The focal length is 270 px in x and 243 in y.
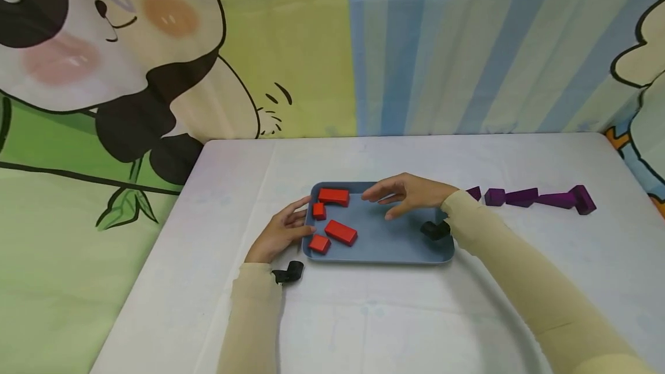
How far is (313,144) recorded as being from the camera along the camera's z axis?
0.708m

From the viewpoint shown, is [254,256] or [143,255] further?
[143,255]

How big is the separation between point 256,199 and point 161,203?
218mm

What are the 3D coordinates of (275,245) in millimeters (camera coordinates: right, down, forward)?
(-94, 109, 456)

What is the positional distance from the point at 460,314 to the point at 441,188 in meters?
0.228

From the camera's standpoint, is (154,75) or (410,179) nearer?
(410,179)

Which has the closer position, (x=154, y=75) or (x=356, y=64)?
(x=356, y=64)

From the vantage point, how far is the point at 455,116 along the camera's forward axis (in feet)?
2.041

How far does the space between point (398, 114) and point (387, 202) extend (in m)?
0.244

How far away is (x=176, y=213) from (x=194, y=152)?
7.78 inches

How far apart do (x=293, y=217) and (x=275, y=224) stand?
2.16 inches

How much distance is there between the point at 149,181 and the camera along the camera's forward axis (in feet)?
1.994

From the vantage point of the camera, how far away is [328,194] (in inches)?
22.40

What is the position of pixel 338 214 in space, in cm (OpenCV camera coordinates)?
(1.3, 6.4, 57.1)

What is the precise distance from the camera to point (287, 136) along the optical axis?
72.8 cm

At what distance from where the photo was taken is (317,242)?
0.506 metres

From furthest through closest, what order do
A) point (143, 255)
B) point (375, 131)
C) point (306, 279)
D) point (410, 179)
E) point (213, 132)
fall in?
1. point (213, 132)
2. point (375, 131)
3. point (143, 255)
4. point (306, 279)
5. point (410, 179)

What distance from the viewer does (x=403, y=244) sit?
506 mm

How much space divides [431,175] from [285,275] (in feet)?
1.261

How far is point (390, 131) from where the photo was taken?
0.676 meters

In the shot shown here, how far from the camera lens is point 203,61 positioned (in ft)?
1.846

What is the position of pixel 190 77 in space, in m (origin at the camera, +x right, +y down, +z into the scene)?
(-0.305, -0.262, 0.605)

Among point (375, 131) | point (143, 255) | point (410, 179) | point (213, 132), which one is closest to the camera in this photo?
point (410, 179)
